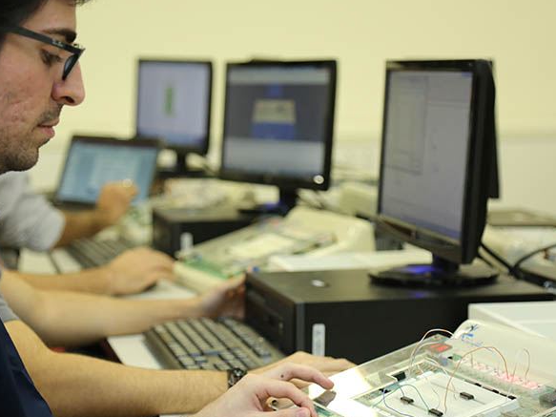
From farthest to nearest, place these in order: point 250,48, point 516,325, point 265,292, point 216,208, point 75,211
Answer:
point 250,48 > point 75,211 > point 216,208 > point 265,292 > point 516,325

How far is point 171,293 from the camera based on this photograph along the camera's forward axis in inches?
80.0

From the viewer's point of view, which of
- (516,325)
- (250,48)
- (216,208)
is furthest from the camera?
(250,48)

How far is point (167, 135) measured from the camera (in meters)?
3.38

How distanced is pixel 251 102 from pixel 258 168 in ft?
0.70

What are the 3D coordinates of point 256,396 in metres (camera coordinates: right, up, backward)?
(-0.03, -0.24, -1.02)

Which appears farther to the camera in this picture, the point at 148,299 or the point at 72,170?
the point at 72,170

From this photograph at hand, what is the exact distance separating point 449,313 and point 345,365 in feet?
0.82

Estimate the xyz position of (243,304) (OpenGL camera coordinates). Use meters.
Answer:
(-0.08, -0.22, -1.76)

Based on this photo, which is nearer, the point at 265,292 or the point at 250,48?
the point at 265,292

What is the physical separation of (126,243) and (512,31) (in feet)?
10.4

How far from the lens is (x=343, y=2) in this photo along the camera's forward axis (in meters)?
4.47

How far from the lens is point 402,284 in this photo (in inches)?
58.8

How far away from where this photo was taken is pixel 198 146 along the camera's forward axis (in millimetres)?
3280

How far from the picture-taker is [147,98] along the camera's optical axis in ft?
11.3

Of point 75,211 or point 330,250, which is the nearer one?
point 330,250

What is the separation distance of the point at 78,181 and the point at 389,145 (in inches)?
69.7

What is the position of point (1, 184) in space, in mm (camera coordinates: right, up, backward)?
(-862, 74, -2422)

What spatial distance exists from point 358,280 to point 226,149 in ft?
3.70

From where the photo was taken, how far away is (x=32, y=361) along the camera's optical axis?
132 cm

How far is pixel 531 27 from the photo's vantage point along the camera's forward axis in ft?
16.1

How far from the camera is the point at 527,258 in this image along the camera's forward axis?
1701 mm

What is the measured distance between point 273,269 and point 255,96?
0.83m
